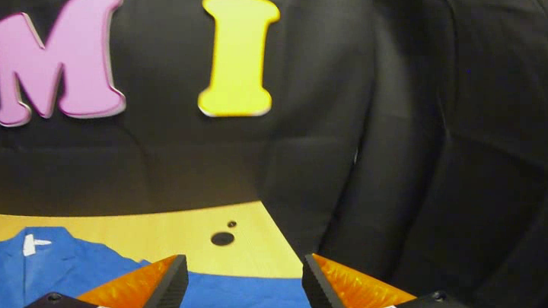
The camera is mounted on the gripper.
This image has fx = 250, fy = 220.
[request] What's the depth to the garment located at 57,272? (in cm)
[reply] 27.8 cm
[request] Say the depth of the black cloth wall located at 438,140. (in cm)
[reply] 52.2 cm
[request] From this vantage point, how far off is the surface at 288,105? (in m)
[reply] 0.578 m
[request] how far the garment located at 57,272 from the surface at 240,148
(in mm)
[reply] 535 mm
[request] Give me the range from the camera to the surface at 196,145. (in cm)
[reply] 53.4 cm
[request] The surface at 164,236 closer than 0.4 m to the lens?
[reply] Nope
